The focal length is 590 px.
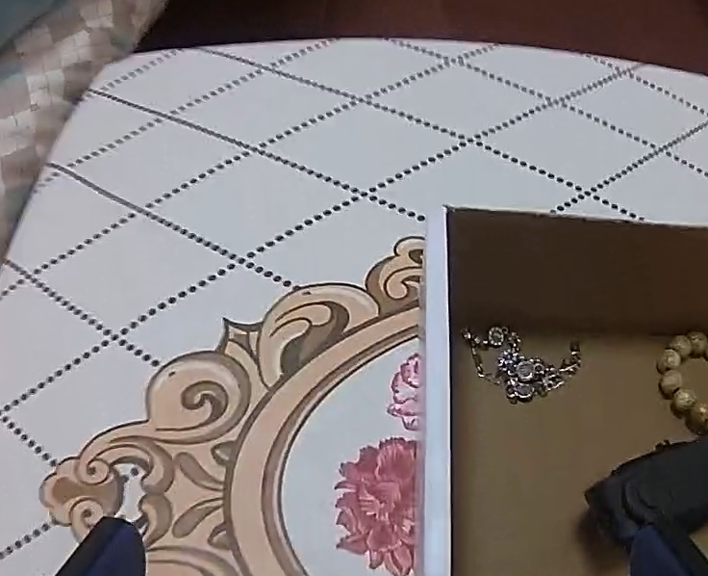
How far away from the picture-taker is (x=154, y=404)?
216 mm

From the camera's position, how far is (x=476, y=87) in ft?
1.005

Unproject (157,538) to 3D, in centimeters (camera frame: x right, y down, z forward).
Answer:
(-7.1, 8.7, 18.8)

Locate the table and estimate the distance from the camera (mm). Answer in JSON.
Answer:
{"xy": [285, 158], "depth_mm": 281}

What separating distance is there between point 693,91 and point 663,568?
325 millimetres

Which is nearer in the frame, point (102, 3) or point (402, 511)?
point (402, 511)

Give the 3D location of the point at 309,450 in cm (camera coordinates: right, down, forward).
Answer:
(-1.6, 5.8, 20.5)

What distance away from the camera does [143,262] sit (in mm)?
252

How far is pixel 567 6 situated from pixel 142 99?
1.140 meters

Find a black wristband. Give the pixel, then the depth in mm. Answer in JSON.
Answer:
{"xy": [679, 476], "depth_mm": 140}

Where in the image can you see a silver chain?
(520, 365)

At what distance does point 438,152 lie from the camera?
0.918 ft

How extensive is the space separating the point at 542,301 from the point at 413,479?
7.8cm

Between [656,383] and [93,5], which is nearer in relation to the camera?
[656,383]

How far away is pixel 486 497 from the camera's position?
0.627ft

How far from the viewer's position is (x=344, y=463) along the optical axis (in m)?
0.201

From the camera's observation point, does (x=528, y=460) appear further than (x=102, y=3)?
No

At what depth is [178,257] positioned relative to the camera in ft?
0.828

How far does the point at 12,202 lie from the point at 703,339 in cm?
36.8

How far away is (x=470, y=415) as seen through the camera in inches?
8.15
